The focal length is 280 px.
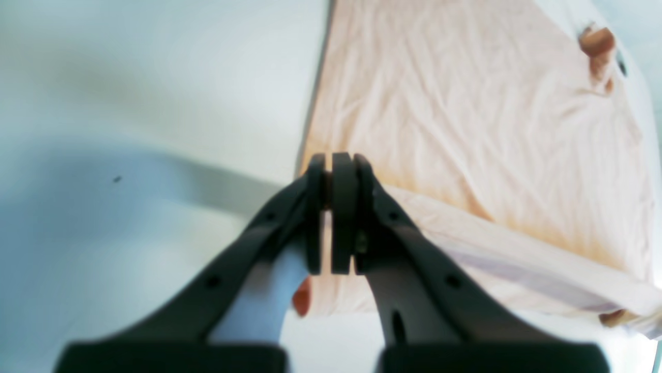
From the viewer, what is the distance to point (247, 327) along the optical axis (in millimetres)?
66

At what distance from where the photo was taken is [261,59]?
0.18 m

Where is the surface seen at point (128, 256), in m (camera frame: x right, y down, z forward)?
(-0.101, 0.033, 0.136)

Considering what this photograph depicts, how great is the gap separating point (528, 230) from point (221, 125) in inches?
12.34

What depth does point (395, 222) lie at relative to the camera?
0.09m

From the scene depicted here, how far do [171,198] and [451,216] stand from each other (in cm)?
20.6

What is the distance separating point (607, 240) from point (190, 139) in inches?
20.21

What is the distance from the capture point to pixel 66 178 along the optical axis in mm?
130

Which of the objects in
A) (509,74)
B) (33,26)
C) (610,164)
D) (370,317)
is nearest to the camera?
(33,26)

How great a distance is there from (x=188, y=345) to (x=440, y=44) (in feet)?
0.98

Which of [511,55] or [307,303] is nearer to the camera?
[307,303]

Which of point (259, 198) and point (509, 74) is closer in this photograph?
point (259, 198)

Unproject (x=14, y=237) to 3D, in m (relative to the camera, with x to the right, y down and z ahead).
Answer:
(-0.139, 0.021, 0.119)

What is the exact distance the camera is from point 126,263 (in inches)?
5.34

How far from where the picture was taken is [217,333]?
0.174 feet

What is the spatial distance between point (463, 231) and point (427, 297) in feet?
0.65

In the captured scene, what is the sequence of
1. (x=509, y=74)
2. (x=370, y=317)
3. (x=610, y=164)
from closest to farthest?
1. (x=370, y=317)
2. (x=509, y=74)
3. (x=610, y=164)

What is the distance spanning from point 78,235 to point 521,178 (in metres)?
0.36

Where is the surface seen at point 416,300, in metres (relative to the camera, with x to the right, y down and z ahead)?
(0.019, 0.027, 0.067)

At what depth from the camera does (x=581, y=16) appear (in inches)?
18.19

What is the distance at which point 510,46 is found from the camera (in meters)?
0.32

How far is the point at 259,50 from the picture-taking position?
0.595ft
